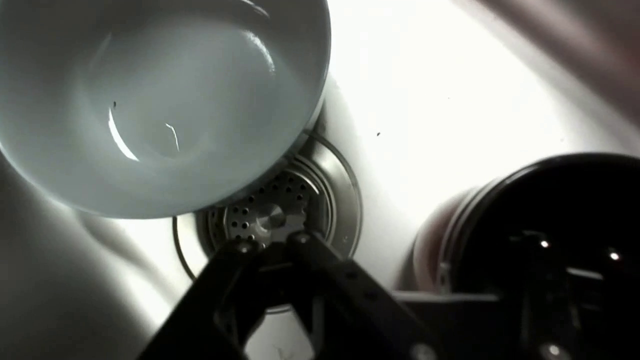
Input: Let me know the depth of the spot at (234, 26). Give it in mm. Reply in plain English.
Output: Roughly 259 millimeters.
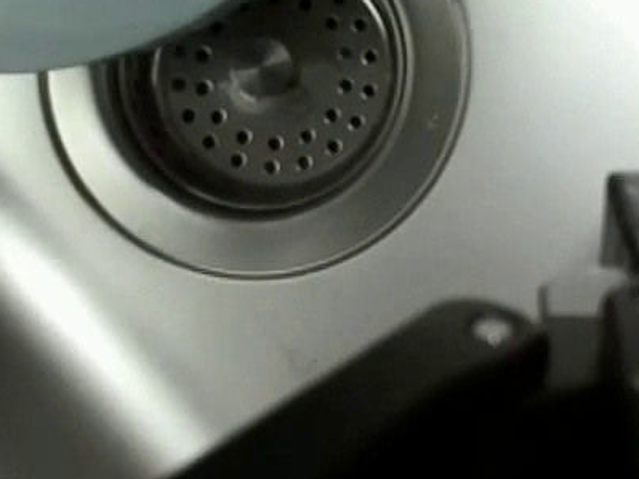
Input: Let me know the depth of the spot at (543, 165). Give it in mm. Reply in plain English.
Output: Roughly 316 millimeters.
